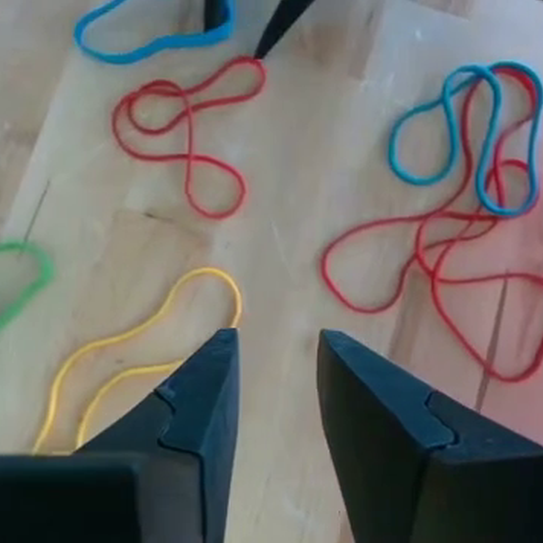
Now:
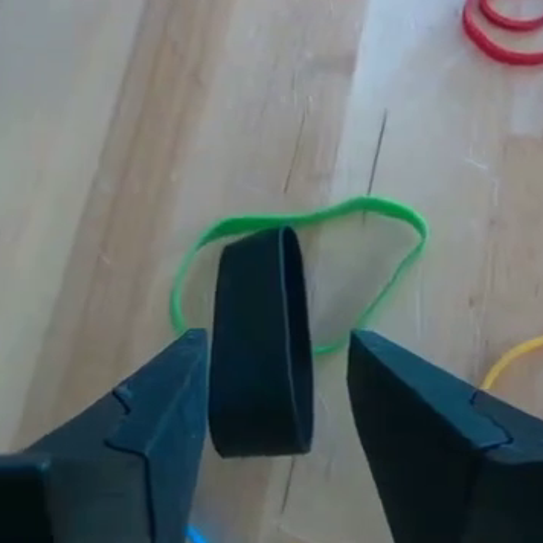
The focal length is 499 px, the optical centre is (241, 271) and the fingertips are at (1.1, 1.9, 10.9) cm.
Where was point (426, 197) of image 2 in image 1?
[61, 244]
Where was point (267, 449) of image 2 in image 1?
out of view
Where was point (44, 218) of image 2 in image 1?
out of view
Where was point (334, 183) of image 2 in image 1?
[6, 227]
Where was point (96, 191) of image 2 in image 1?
out of view
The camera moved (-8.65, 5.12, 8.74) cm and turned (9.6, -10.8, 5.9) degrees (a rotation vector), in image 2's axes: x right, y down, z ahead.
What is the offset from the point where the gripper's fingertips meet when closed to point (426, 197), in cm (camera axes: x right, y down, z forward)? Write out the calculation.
Same point in image 1: (61, 244)
Lens distortion: small
Without the rotation = (61, 244) rotated by (-9.6, 10.8, -5.9) degrees = (163, 341)
Parallax in x = 163 - 426 = -263 px
Pixels from centre = 163 - 241 = -78 px
Depth = (focal length × move right - pixels from centre × move ahead) / parallax = (499 × (-8.65) - (-78) × 8.74) / (-263) = (-4316.35 - (-681.72)) / (-263) = -3634.63 / (-263) = 13.8 cm
Right of the camera = (x - centre x) × depth / focal length = (426 - 241) × 13.8 / 499 = 5.1 cm
Down from the camera = (y - centre y) × depth / focal length = (197 - 271) × 13.8 / 499 = -2.0 cm
From the fingertips = (right, down, depth) - fingertips = (5.1, -2.0, 13.8) - (1.1, 1.9, 10.9) = (4.0, -3.9, 2.9) cm
Between the fingers? no
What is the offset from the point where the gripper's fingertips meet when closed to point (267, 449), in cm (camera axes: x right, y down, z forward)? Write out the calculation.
Same point in image 1: out of view, so can't triangulate
Depth by eye ≈ 10.3 cm
Right of the camera = (x - centre x) × depth / focal length = (267 - 241) × 10.3 / 499 = 0.5 cm
Down from the camera = (y - centre y) × depth / focal length = (449 - 271) × 10.3 / 499 = 3.7 cm
From the fingertips = (right, down, depth) - fingertips = (0.5, 3.7, 10.3) - (1.1, 1.9, 10.9) = (-0.6, 1.8, -0.6) cm
Between the fingers? maybe
